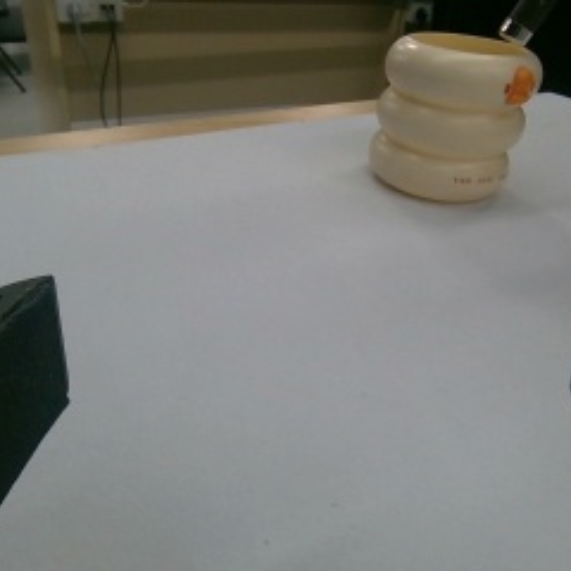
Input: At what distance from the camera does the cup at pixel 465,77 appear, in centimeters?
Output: Roughly 31.8cm from the viewpoint.
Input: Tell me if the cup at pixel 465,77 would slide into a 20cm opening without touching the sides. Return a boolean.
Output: True
